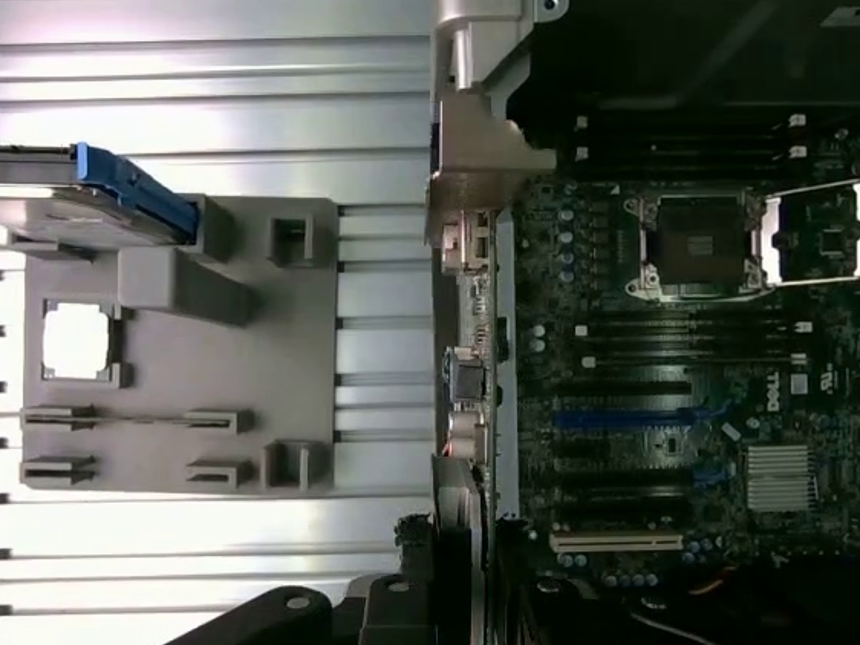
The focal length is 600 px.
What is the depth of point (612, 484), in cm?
41.0
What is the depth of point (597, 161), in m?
0.405
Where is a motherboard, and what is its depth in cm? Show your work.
Position in the image: (710, 324)
Edge pixels: (712, 177), (723, 566)
Apparent size = √((723 - 712)² + (566 - 177)²) = 389 px
True size ≈ 26.5 cm
Distance = focal length · true size / apparent size = 600 · 26.5 / 389 = 40.9 cm
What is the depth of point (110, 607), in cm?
43.1
